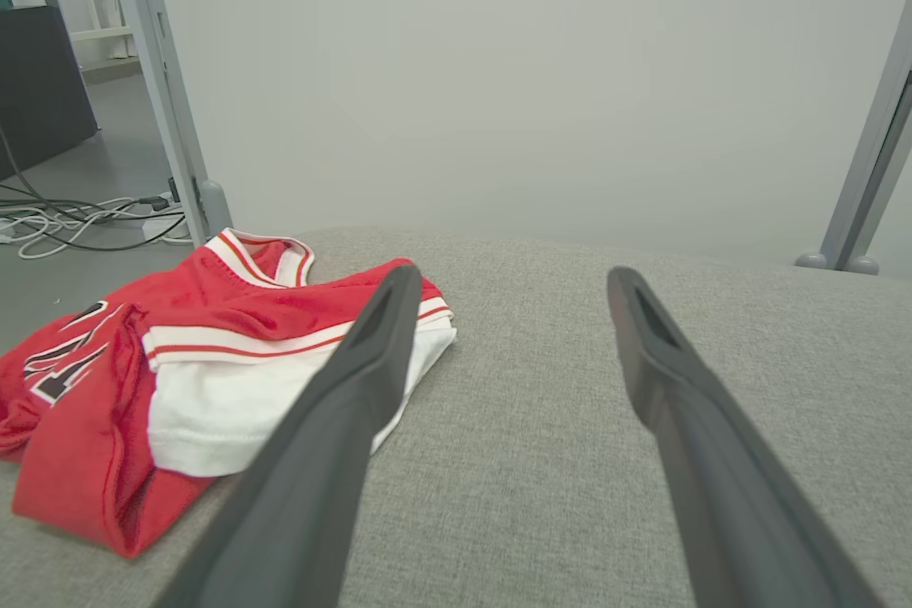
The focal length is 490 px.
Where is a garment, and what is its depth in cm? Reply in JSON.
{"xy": [60, 405], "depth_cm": 19.0}
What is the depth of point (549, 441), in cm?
23.0
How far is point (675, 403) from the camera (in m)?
0.07
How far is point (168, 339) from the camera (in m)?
0.20
